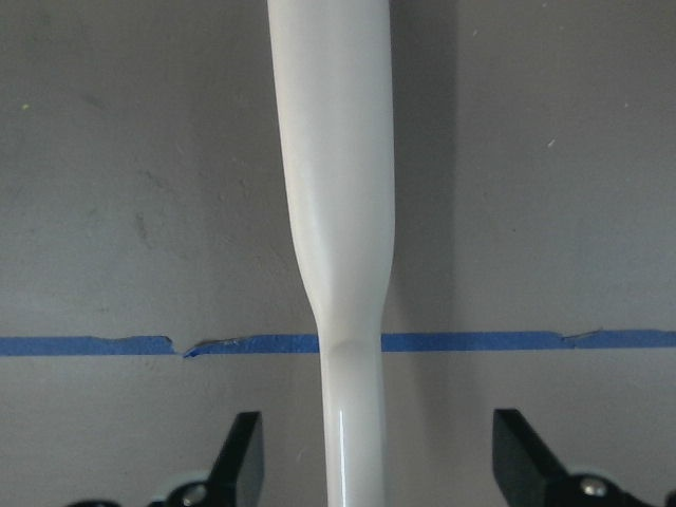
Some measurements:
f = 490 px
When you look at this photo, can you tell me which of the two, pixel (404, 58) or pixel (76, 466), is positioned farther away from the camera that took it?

pixel (76, 466)

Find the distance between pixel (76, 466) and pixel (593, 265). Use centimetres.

28.2 cm

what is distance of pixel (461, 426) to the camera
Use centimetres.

25.5 cm

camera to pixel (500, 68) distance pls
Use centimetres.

21.0 cm

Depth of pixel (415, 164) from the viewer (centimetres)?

22.0 cm

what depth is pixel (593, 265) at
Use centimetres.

23.5 cm

